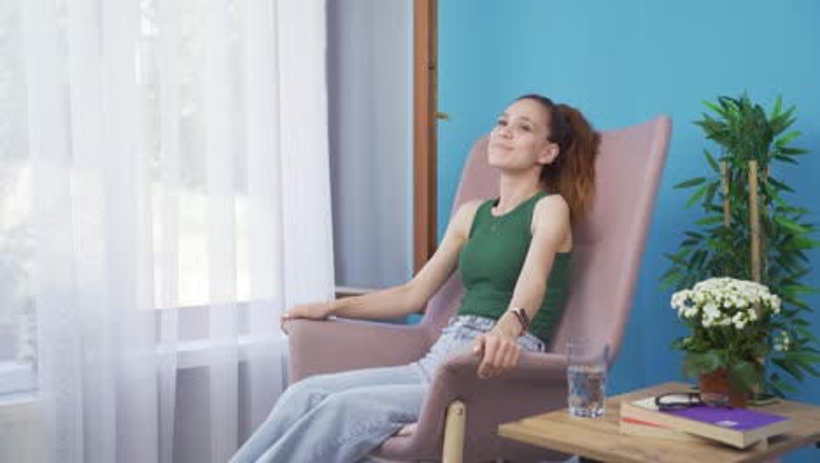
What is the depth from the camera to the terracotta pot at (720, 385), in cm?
184.4
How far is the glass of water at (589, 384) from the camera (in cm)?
179.3
